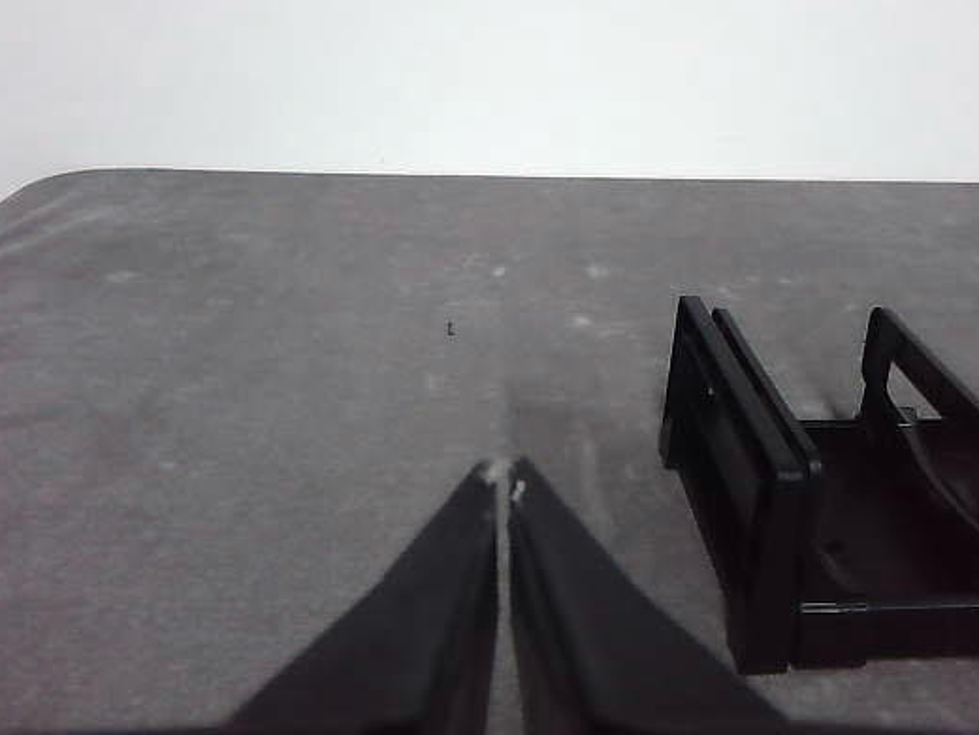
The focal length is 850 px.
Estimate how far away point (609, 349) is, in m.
0.466
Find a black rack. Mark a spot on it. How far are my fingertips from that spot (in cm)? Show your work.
Where the fingertips would meet: pixel (510, 489), depth ≈ 12.3 cm
Black rack: pixel (889, 532), depth ≈ 33.1 cm
Ahead = object depth − fingertip depth = 33.1 − 12.3 = 20.8 cm
Right of the fingertips ≈ 14.7 cm
Down from the fingertips ≈ 6.6 cm
Straight-line distance = √(ahead² + right² + down²) = √(20.8² + 14.7² + 6.6²) = 26.3 cm
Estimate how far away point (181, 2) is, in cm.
68.9
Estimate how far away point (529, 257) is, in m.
0.581
